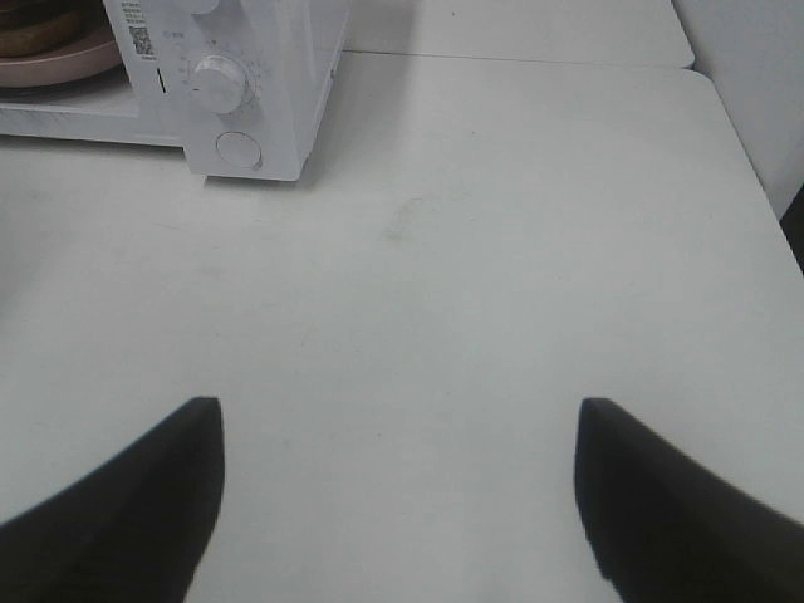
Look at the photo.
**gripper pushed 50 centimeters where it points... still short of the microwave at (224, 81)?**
no

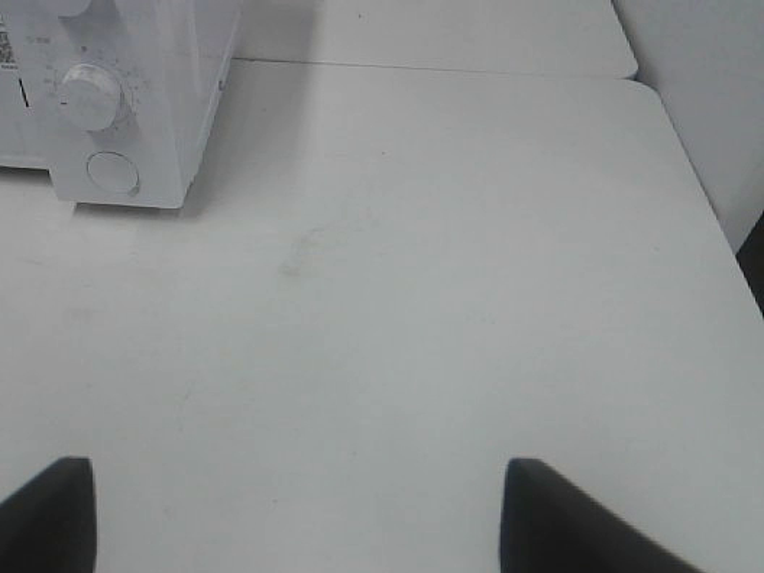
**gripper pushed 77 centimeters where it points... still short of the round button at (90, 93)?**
no

